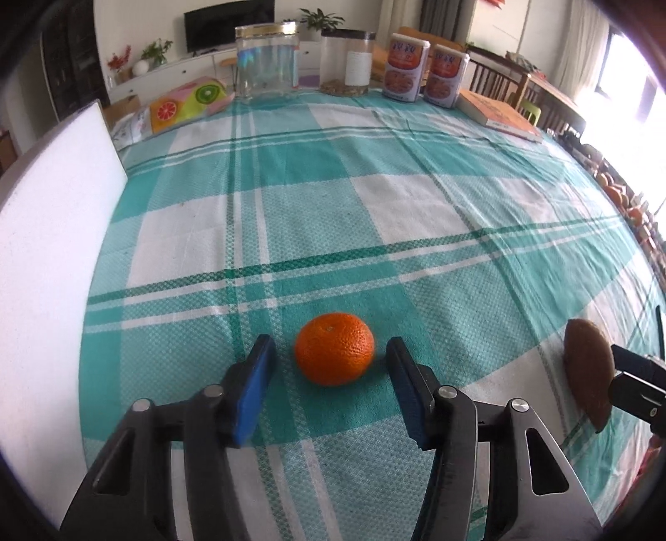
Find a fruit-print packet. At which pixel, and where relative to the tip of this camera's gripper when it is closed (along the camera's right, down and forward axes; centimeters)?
(187, 102), offset (-18.8, -26.4, 11.4)

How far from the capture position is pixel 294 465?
92 millimetres

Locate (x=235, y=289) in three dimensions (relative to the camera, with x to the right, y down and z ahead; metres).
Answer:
(-0.053, 0.008, 0.140)

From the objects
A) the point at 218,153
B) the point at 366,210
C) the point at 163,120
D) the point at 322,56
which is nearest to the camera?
the point at 366,210

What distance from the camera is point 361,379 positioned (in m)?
0.117

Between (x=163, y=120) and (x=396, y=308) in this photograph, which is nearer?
(x=396, y=308)

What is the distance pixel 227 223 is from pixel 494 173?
28.8cm

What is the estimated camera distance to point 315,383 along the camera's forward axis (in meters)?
0.115

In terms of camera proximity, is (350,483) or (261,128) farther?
(261,128)

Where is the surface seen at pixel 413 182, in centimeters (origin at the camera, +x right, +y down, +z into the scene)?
(7.3, -8.1, 20.7)

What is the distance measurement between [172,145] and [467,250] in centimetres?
32.1

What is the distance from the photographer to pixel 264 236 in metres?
0.162

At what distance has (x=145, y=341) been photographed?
0.116m

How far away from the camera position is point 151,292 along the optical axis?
13.3 centimetres

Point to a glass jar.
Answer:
(267, 63)

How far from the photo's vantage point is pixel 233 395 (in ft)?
0.240

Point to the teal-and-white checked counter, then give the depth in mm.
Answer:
(408, 208), 185 mm

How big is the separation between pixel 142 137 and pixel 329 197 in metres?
0.286

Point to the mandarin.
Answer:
(334, 348)

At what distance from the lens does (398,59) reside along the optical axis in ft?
0.926

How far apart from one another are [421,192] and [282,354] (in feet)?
0.548

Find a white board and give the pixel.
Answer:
(46,250)
